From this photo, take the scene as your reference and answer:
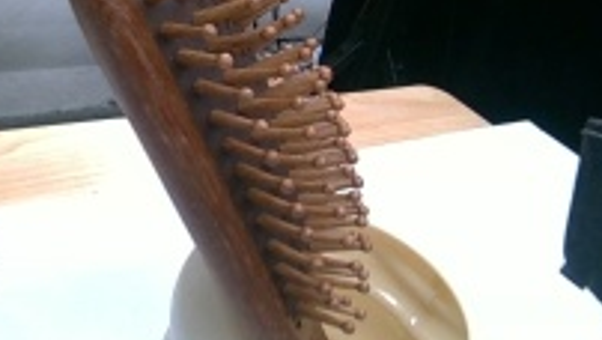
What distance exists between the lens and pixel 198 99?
12.2 centimetres

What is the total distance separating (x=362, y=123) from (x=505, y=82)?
1095 millimetres

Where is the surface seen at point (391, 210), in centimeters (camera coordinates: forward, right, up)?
(43.0, 5.6, -2.5)

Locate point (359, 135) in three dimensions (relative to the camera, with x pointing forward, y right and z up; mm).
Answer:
(513, 43, 27)

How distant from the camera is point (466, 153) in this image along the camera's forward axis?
0.52 meters

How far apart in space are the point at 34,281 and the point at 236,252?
20.0 cm

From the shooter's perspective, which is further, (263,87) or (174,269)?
(174,269)

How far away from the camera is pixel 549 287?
41.2cm

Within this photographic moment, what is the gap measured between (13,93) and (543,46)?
3.957 ft

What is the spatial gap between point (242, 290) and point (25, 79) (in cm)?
156.4

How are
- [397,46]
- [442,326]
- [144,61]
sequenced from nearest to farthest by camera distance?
[144,61] < [442,326] < [397,46]

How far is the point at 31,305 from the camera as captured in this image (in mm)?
287

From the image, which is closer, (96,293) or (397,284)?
(397,284)

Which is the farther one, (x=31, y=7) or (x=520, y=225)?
(x=31, y=7)

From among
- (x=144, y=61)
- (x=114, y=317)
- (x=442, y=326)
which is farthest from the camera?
(x=114, y=317)

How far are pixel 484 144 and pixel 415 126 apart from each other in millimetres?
54

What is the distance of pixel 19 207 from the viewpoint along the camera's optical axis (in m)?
0.33

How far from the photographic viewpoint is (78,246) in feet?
1.07

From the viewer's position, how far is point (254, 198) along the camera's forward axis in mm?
134

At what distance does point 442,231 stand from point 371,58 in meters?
1.11

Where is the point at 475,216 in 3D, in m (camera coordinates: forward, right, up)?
(0.452, 0.112, -0.029)

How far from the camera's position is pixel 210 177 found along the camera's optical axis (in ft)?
0.42

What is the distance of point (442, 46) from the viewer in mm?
1576
